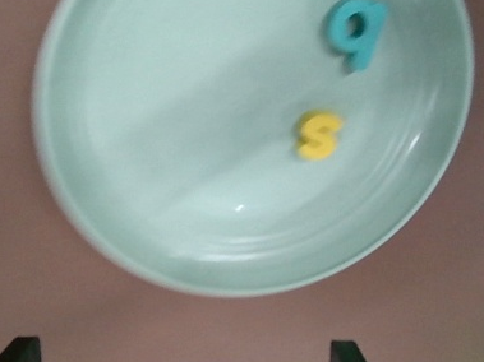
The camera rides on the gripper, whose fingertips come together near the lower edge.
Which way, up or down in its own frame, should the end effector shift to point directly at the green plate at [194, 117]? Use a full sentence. For pointing at the green plate at [194, 117], the required vertical shift in the gripper frame is up.
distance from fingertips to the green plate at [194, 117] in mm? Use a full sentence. The gap between the jaw tips and the green plate is about 115 mm.
